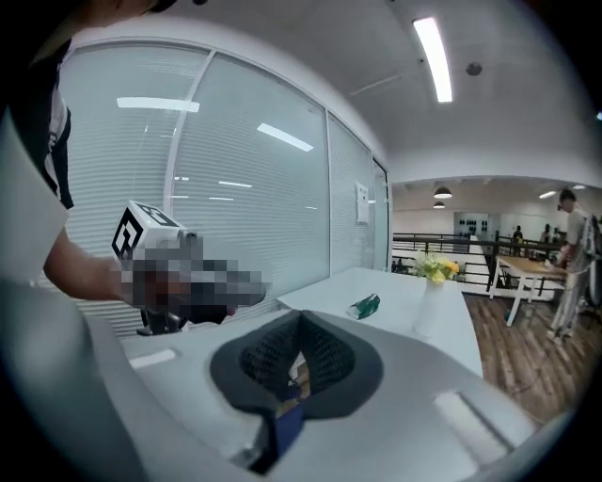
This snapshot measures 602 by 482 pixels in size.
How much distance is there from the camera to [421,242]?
246.4 centimetres

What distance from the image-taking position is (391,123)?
230.1 cm

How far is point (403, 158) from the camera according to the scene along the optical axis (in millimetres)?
2312

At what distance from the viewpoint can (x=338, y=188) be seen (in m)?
1.27

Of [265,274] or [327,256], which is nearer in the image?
[265,274]

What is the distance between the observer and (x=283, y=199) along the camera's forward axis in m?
0.89

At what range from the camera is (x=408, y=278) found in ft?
3.33

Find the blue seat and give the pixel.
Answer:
[287, 415]

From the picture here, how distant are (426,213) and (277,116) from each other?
487.6 cm

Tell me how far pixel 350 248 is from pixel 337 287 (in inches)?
23.83

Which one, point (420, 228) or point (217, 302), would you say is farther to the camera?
point (420, 228)

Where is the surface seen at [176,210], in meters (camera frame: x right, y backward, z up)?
(-0.555, -0.506, 0.130)

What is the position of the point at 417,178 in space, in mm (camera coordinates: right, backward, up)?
(2257, -2185, 1194)

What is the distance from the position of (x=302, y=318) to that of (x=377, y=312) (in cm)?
71.8

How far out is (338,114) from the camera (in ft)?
4.18

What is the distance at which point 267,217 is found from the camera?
81.8cm

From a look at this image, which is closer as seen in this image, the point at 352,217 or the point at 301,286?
the point at 301,286

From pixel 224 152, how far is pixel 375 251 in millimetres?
2197
